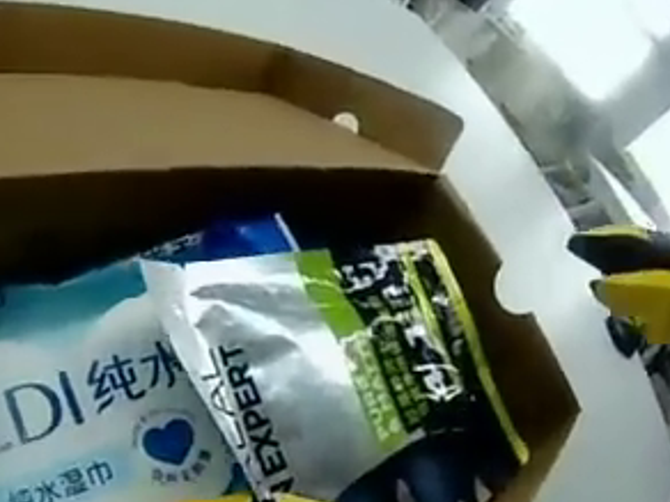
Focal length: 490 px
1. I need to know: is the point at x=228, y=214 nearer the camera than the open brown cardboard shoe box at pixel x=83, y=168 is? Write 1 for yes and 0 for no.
0
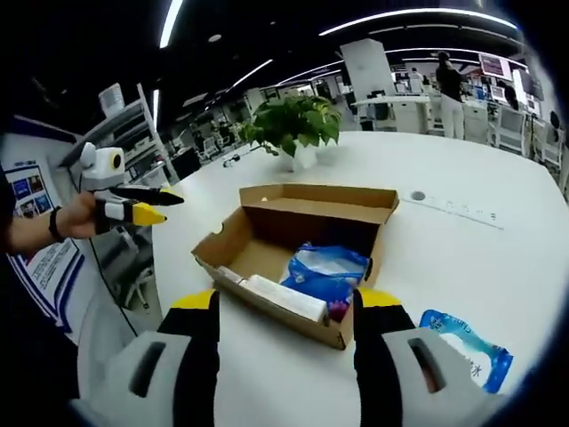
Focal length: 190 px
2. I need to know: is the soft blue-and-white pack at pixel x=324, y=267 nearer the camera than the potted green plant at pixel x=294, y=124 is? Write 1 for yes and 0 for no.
1
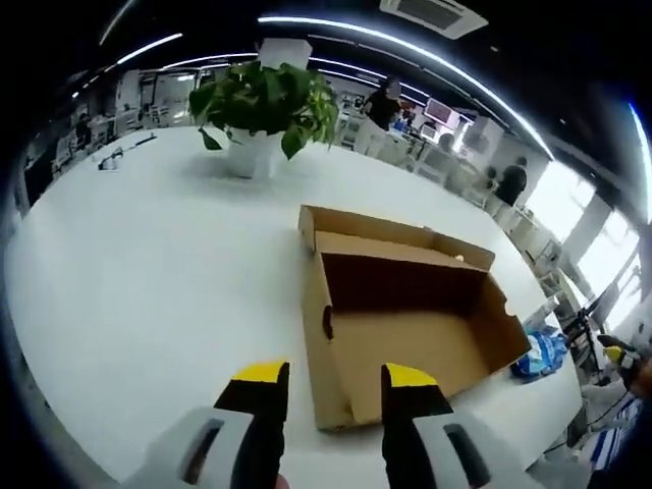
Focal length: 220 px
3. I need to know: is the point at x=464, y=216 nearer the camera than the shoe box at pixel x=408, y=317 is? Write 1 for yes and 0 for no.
0
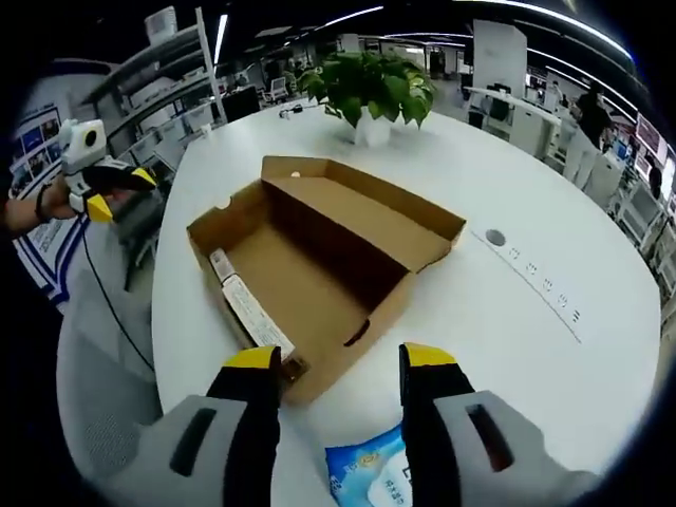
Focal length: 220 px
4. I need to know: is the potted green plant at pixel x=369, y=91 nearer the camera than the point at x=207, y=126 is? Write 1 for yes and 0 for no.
1
